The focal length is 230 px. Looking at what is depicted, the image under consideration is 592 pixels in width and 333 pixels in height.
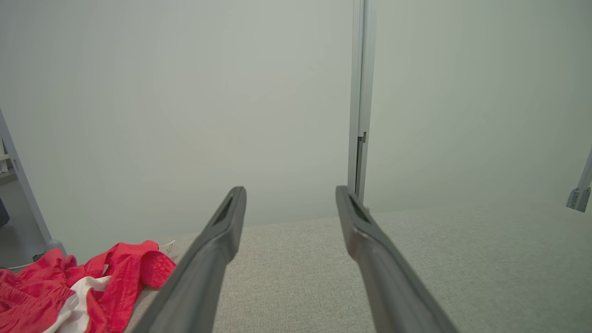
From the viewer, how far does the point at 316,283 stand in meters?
0.302

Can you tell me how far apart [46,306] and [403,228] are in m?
0.485

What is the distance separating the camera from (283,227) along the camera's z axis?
1.535 feet

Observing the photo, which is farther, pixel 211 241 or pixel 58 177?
pixel 58 177

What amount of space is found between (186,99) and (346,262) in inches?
22.55

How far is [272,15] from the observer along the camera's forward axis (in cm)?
58.2

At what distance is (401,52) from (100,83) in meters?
0.832

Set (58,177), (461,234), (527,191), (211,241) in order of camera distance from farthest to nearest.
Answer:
(527,191)
(58,177)
(461,234)
(211,241)

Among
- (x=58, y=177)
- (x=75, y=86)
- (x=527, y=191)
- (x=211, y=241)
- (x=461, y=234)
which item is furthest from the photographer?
(x=527, y=191)

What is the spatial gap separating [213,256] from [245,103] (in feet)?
2.050

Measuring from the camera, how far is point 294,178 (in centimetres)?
73.2

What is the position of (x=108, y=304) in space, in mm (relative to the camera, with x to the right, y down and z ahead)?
(-226, 154, 262)

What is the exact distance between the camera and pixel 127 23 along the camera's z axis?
0.535 meters

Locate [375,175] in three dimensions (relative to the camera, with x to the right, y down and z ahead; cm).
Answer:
(27.5, -0.6, 78.3)

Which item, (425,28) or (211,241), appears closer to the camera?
(211,241)

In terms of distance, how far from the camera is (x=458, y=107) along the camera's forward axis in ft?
2.408

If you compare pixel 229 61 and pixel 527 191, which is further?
pixel 527 191

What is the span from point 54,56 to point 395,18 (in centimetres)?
90.3

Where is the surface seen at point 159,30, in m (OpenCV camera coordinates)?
(-0.341, -0.367, 0.551)

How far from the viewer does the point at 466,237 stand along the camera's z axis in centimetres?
38.5

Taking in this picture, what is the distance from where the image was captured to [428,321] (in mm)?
51

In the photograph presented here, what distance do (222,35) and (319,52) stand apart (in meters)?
0.261

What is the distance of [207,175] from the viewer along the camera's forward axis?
0.685 metres
